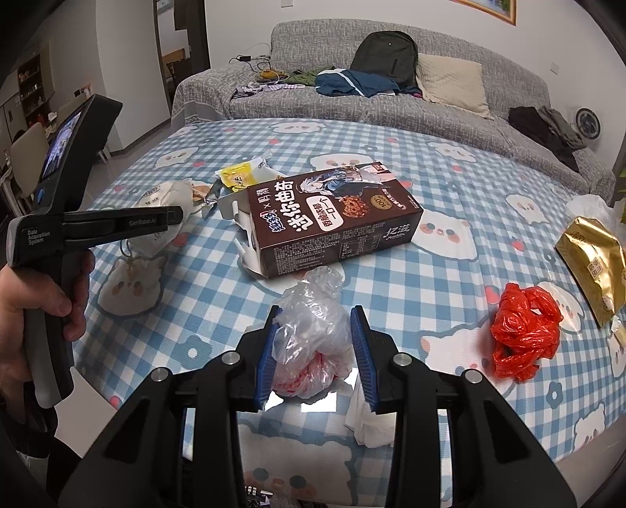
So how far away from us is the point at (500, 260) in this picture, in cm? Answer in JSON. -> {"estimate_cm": 22.3}
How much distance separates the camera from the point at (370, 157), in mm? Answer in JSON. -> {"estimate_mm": 363}
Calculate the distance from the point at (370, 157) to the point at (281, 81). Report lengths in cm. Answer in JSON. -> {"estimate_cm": 109.0}
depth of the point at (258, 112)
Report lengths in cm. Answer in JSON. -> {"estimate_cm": 86.4}
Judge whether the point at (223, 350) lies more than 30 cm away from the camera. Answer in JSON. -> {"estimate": false}
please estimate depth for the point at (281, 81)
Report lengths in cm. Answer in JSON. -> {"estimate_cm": 105.9}
